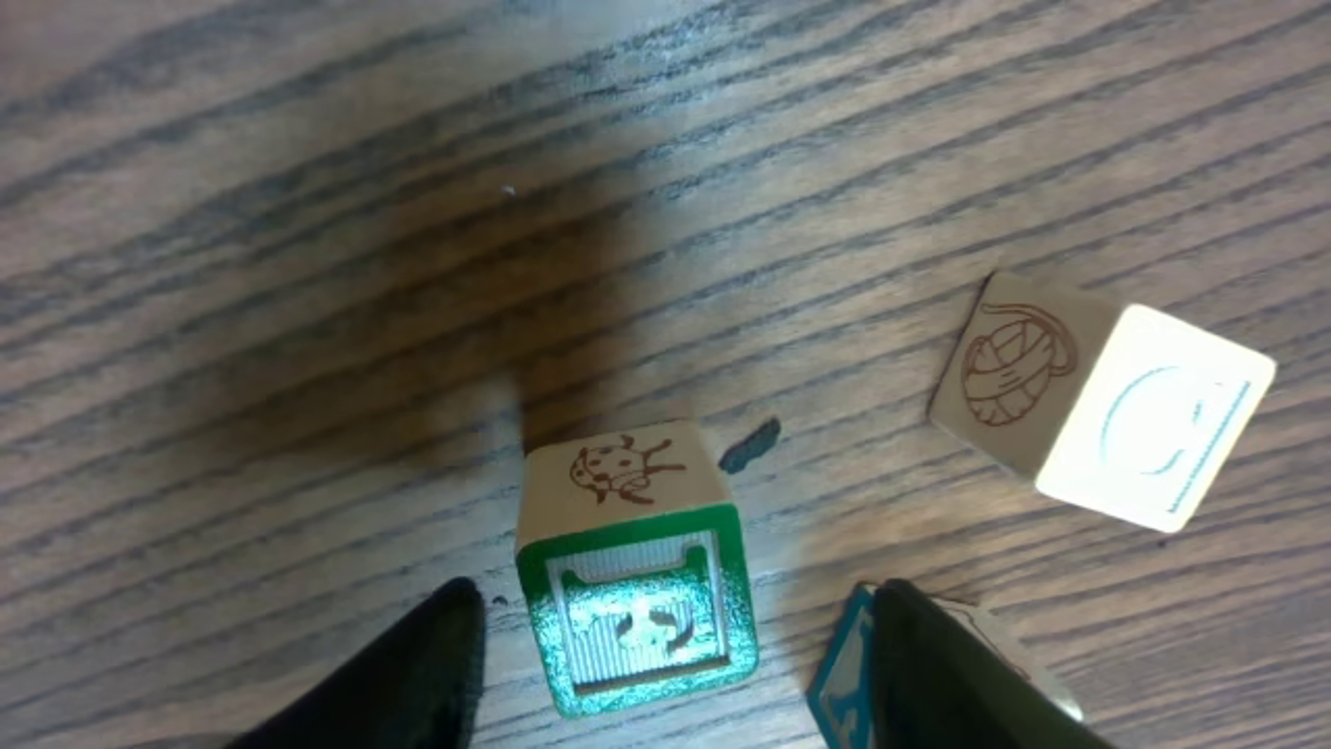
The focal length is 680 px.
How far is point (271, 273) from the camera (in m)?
0.098
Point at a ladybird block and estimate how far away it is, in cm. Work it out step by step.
Location: (1092, 392)
Edge pixels: (1056, 498), (1138, 305)
Span in pixels = sqrt((1138 - 1056)**2 + (498 - 305)**2) = 210 px
True span ~ 2.9 cm
Depth = focal length * true span / span in pixels = 680 * 2.9 / 210 = 9.4 cm
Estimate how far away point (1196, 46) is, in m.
0.112
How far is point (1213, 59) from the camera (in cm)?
11.3
